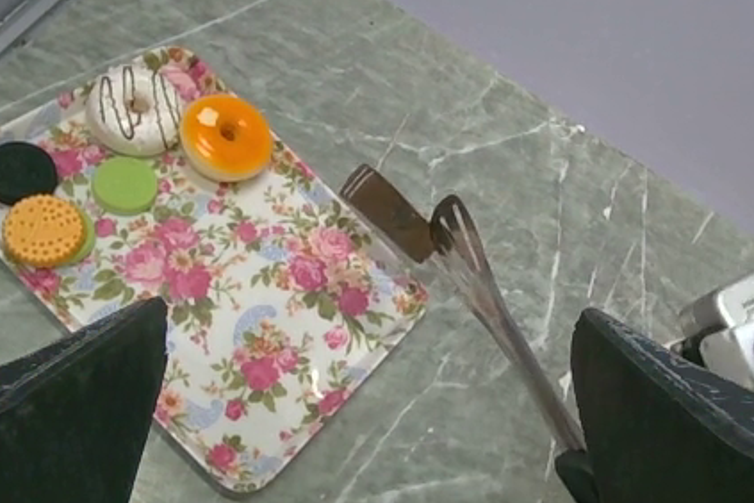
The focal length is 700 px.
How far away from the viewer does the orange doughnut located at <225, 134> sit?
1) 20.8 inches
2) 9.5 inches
1)
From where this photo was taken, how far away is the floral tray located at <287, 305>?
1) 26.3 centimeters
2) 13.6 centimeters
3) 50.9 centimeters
3)
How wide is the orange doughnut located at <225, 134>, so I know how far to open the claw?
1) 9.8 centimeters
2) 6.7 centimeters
2)
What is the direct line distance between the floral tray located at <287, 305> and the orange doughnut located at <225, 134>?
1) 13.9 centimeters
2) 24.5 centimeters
1)
